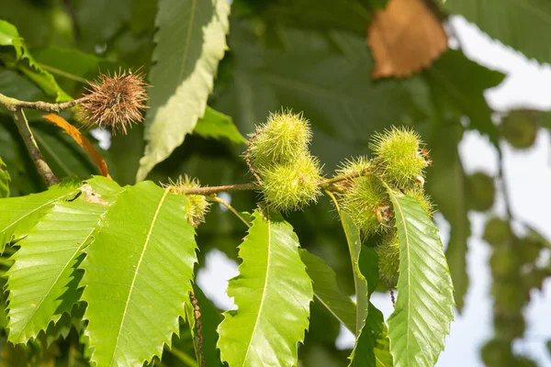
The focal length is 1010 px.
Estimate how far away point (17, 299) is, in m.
0.523
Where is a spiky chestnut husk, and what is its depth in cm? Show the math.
Position in the image: (115, 102)
Edges: (81, 120), (146, 83)
Size in the image = √((146 - 81)² + (120 - 83)²) = 75 px
True size ≈ 4.1 cm
Distance = focal length · true size / size in the image = 1010 · 4.1 / 75 = 55.2 cm
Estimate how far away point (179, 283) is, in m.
0.510
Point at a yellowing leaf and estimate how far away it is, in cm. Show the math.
Position in the image: (80, 141)
Edges: (52, 114), (110, 177)
Size in the image = √((110 - 52)² + (177 - 114)²) = 86 px
True size ≈ 5.0 cm
Distance = focal length · true size / size in the image = 1010 · 5.0 / 86 = 58.7 cm
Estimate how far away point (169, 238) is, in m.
0.530
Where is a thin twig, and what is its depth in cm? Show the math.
Position in the image: (257, 187)
Edges: (182, 193), (369, 172)
Size in the image = √((369 - 182)² + (193 - 172)²) = 188 px
True size ≈ 10.9 cm
Distance = focal length · true size / size in the image = 1010 · 10.9 / 188 = 58.6 cm
